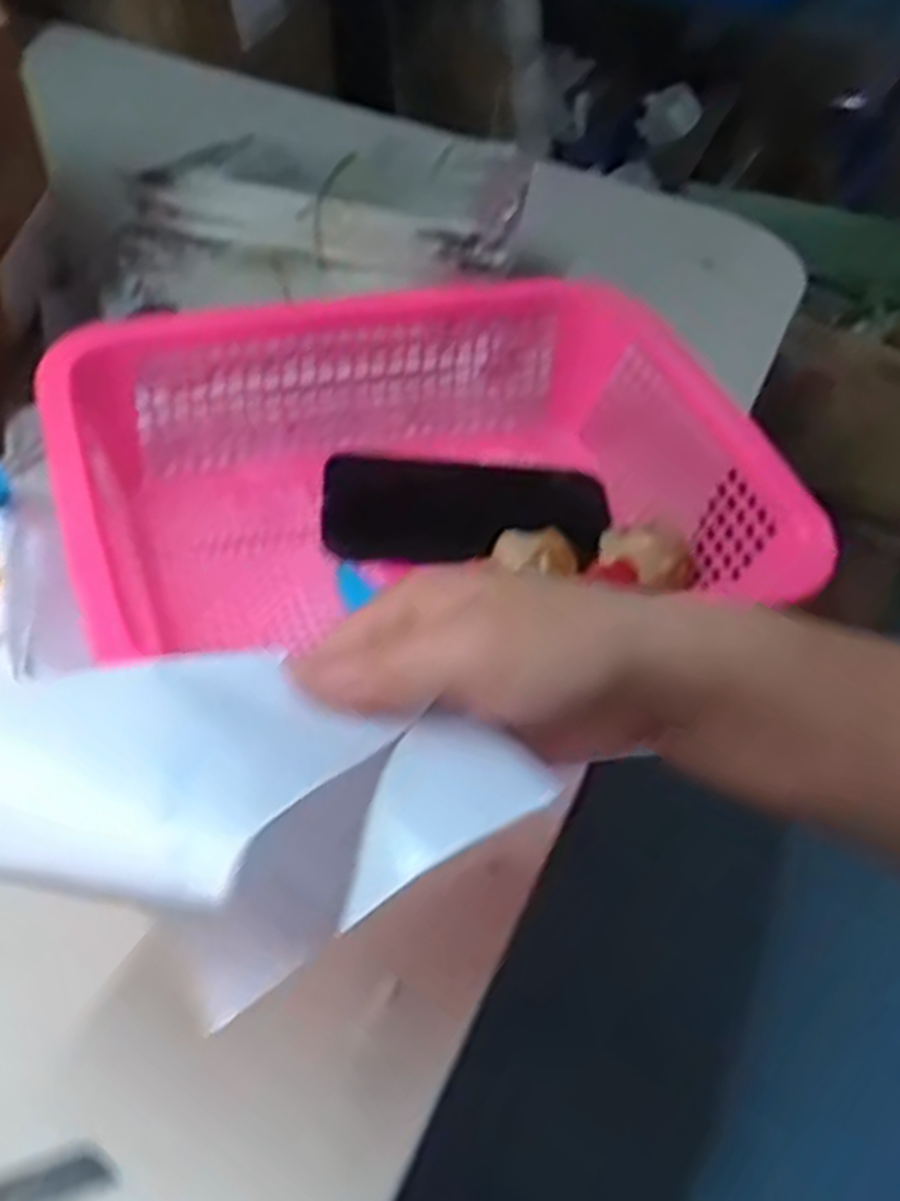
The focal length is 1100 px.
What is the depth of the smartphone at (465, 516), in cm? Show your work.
Edges: (321, 507), (612, 518)
True span across the line of sight ≈ 17.2 cm
Span in the image = √((612 - 321)² + (518 - 507)²) = 291 px
Depth = focal length × true span / span in the image = 1100 × 17.2 / 291 = 65.0 cm
